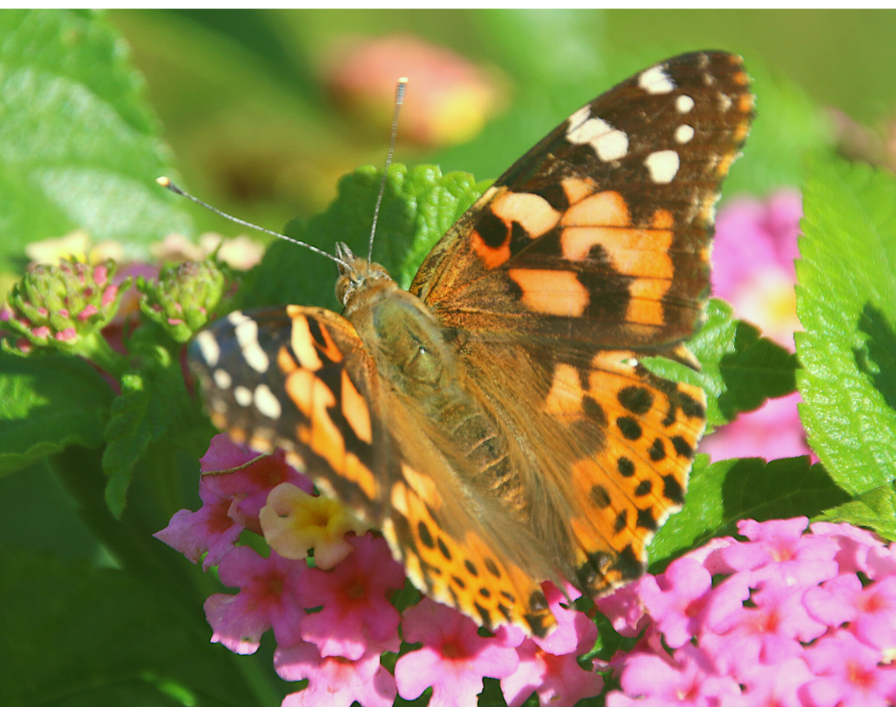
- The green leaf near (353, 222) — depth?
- Its depth is about 5.4 in.
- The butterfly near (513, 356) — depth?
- Its depth is about 5.2 in.
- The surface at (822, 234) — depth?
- Its depth is about 5.2 in.
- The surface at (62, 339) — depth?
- Its depth is about 5.2 in.
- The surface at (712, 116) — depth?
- Its depth is about 4.9 in.
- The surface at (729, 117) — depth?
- Its depth is about 4.9 in.
